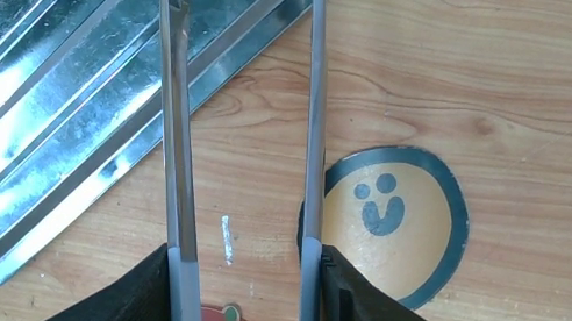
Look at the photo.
The horizontal offset in the image from the tool tip to the steel tray at (15, 138) is 12 cm to the left.
To be level with the steel tray at (15, 138), the gripper must still advance 10 cm.
